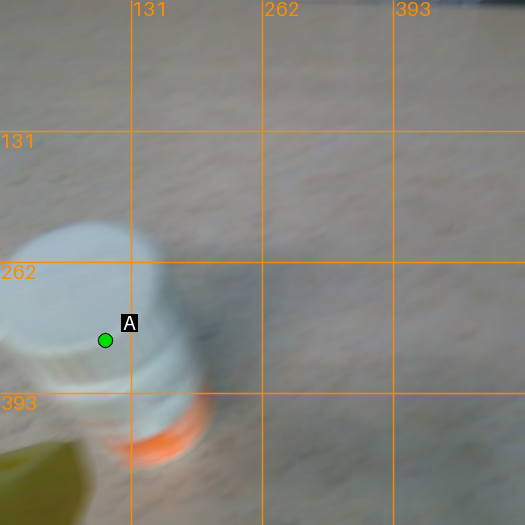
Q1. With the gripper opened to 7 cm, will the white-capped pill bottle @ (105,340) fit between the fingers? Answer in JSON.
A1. {"result": true}

